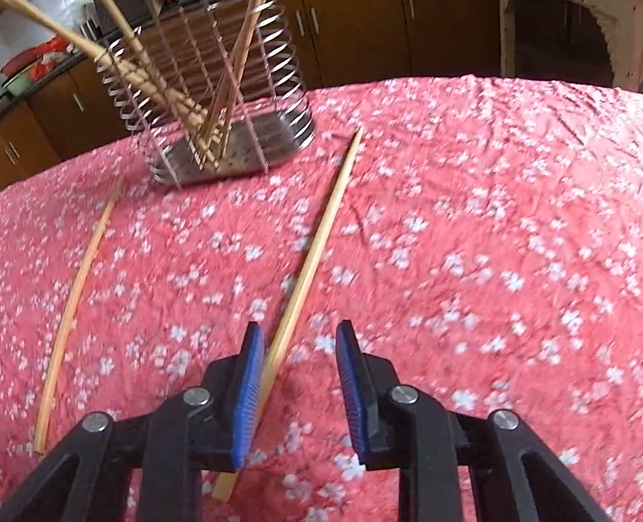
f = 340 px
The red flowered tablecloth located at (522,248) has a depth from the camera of 163 millimetres.
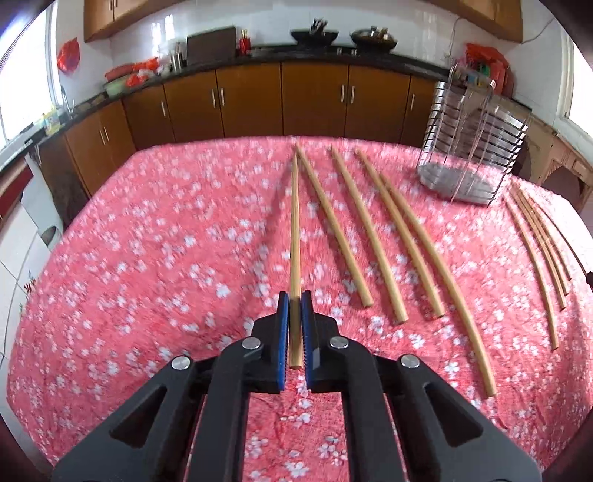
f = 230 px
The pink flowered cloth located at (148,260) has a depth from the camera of 175 millimetres.
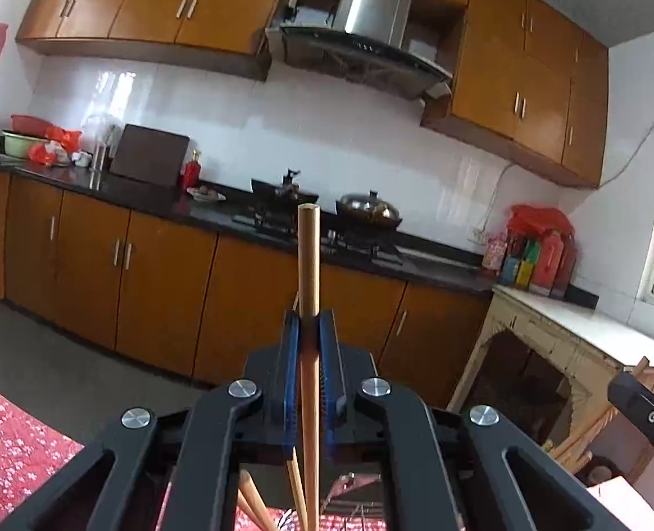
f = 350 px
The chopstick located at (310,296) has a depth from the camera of 113 millimetres.
